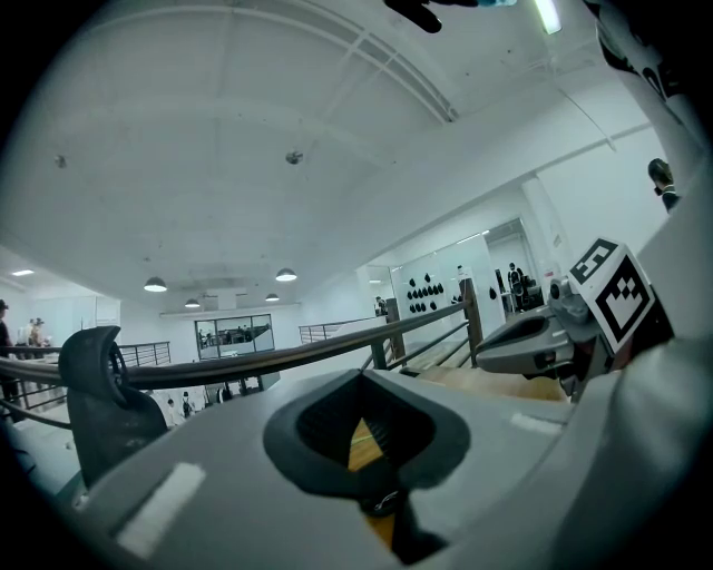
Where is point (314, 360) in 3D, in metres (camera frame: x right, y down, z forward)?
(-0.176, 0.289, 0.622)

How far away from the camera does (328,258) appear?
4.111 m

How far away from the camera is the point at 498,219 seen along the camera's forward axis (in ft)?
9.497

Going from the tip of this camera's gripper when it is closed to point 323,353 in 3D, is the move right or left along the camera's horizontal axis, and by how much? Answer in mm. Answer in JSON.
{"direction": "left", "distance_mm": 151}

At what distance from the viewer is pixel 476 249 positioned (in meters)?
3.373

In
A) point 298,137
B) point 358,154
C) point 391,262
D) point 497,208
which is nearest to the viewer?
point 298,137

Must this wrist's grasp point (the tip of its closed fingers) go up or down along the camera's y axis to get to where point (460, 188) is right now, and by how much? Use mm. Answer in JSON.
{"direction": "up", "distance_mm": 1319}

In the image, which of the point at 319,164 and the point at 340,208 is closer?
the point at 319,164

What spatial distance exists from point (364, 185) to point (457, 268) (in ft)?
9.405

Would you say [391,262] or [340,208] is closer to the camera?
[340,208]

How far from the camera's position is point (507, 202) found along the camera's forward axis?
8.539 feet

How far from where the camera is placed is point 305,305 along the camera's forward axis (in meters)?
5.555

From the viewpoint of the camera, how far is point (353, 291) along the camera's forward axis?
414.4 centimetres

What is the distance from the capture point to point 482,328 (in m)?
3.268

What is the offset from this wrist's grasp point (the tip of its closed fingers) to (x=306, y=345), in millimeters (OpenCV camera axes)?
(-215, 178, 519)

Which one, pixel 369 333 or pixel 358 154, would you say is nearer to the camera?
pixel 369 333

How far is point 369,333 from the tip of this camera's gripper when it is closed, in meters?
0.712

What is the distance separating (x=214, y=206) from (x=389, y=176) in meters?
3.238

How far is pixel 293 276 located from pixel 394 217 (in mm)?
2645

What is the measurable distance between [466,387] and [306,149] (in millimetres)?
3139

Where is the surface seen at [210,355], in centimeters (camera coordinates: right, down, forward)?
(-468.6, 215.1, 402.6)

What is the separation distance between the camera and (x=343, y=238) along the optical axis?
3.611 metres

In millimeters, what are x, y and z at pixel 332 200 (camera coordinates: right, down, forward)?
(-562, -1824, 3276)

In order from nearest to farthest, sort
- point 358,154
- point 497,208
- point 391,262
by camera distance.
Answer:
1. point 358,154
2. point 497,208
3. point 391,262

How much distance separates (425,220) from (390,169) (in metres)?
1.246

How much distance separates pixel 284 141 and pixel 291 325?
17.227 feet

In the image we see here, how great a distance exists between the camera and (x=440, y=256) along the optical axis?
160.10 inches
